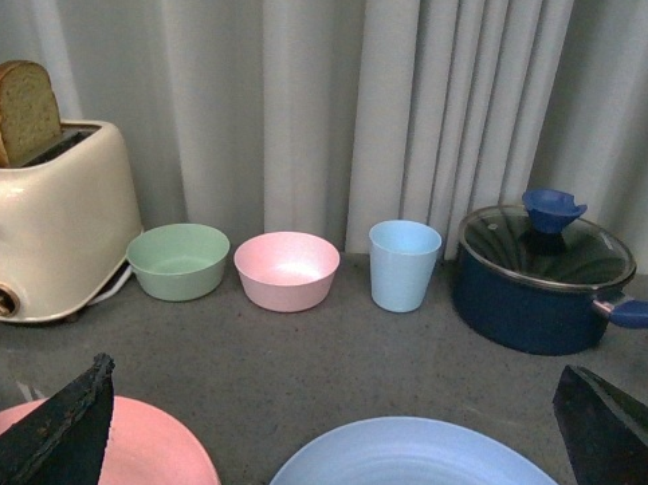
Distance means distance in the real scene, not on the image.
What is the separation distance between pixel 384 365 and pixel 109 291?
1.023 feet

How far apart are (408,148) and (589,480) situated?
21.68 inches

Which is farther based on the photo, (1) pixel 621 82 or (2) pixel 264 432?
(1) pixel 621 82

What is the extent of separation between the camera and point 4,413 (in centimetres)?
38.1

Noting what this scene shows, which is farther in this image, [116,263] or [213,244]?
[213,244]

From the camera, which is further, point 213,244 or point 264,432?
point 213,244

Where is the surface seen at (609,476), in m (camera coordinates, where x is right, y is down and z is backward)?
(0.046, 0.038, -0.088)

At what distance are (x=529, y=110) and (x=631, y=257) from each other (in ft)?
0.598

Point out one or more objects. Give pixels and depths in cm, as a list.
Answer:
- dark blue lidded pot (544, 275): 49.9 cm

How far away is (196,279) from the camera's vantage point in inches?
22.42

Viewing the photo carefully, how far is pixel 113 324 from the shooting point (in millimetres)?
538

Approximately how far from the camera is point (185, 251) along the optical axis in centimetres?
65.0

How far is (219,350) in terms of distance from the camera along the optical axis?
0.514 meters

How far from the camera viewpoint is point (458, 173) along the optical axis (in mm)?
630

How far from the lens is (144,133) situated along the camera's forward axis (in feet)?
2.183

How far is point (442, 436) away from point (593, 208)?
1.222 feet

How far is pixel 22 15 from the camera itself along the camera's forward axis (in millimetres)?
596

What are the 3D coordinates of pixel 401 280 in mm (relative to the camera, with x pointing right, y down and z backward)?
(79, 40, -557)
